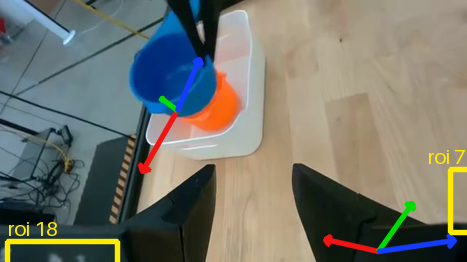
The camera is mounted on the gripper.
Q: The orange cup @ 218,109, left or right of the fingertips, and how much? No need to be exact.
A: Left: 33 mm.
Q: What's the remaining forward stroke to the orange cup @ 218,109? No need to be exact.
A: Around 205 mm.
